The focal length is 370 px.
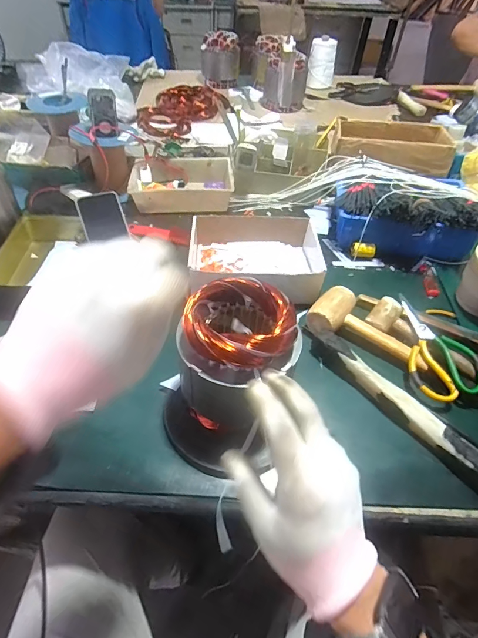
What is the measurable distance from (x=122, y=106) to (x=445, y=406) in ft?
4.175

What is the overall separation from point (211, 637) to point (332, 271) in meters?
0.949

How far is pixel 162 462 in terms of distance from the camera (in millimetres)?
488

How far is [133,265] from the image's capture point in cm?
23.6

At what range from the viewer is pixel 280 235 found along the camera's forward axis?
2.576 ft

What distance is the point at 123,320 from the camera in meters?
0.220

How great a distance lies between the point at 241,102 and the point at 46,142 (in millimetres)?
836

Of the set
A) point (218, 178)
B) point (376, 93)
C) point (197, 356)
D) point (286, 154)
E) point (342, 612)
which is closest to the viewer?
point (342, 612)

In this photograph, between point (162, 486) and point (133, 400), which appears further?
point (133, 400)

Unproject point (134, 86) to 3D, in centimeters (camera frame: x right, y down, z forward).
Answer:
(-44.7, -99.8, 158.4)

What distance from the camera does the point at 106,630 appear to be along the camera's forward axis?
1.623 feet

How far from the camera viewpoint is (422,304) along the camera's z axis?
71.0cm

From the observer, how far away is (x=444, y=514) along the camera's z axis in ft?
1.522

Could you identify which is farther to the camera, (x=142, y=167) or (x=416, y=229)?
(x=142, y=167)

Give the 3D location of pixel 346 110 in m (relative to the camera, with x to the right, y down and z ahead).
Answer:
(0.420, -0.812, 1.442)

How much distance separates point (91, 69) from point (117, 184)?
0.578 meters

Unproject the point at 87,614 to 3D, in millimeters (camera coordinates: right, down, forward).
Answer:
(-204, 397, 498)

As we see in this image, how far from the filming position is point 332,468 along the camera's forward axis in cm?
27.7

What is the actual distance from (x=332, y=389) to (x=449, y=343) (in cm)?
20.3

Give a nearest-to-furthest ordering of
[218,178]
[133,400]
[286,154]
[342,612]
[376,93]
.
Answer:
[342,612]
[133,400]
[286,154]
[218,178]
[376,93]

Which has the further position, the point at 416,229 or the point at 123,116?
the point at 123,116

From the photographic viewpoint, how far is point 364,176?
0.852 meters

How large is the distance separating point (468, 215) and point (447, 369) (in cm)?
34.1
